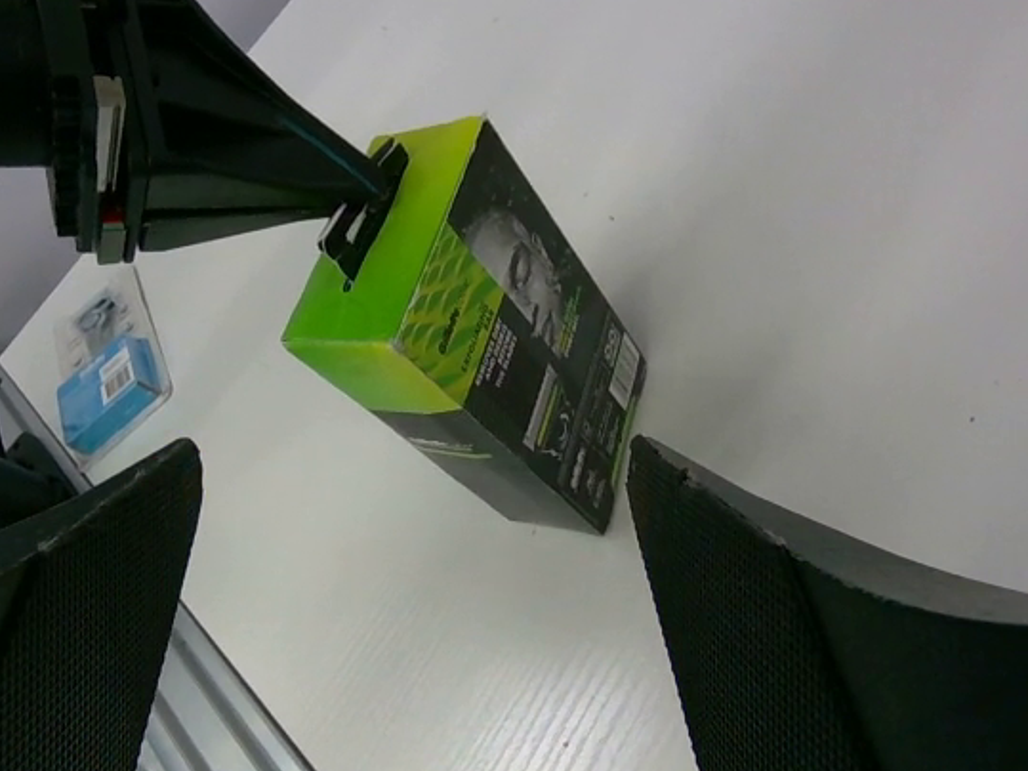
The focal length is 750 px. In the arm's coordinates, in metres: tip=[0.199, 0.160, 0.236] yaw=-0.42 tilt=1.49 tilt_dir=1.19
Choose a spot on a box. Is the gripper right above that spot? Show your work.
Box: at (472, 333)
Going straight down, the gripper lands at: (675, 673)
Error right in the picture: about -0.018 m
Error up in the picture: about 0.087 m
Picture right, in the arm's axes = (cos(yaw), sin(yaw)) = (cos(-0.42), sin(-0.42)) = (0.913, -0.408)
Picture up, in the arm's axes = (-sin(yaw), cos(yaw)) = (0.408, 0.913)
Move = error right * picture right + error up * picture up = -0.018 * (0.913, -0.408) + 0.087 * (0.408, 0.913) = (0.019, 0.087) m
Target = tip + move = (0.199, 0.160) + (0.019, 0.087) = (0.218, 0.247) m
Distance to move = sqrt(0.019^2 + 0.087^2) = 0.089 m
Lined up (within 0.02 m)? 0.089 >= 0.02, so no
